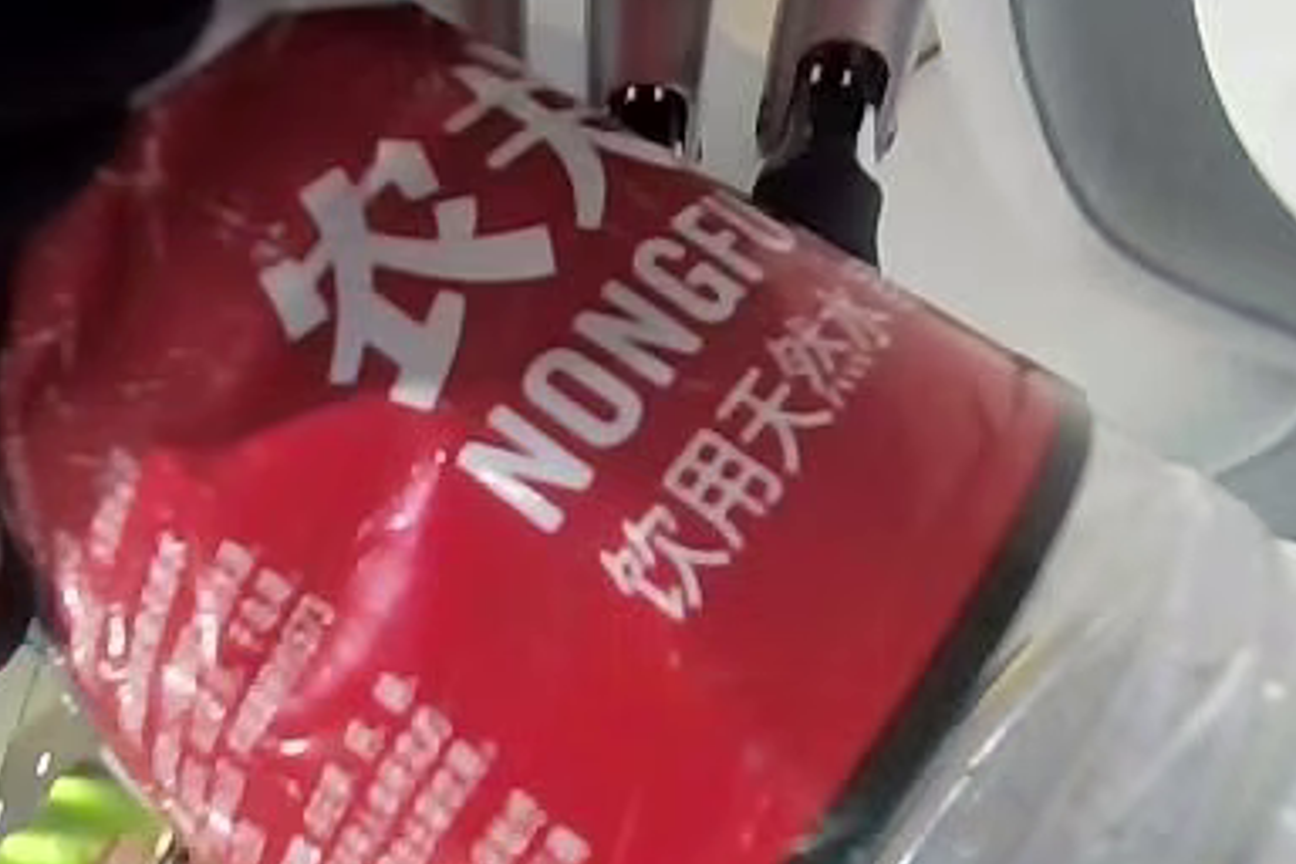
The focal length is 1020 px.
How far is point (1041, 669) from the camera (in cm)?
7.1
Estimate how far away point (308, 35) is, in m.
0.086
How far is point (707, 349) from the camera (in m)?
0.078
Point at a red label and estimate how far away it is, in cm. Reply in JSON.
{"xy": [514, 518], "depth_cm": 7.2}
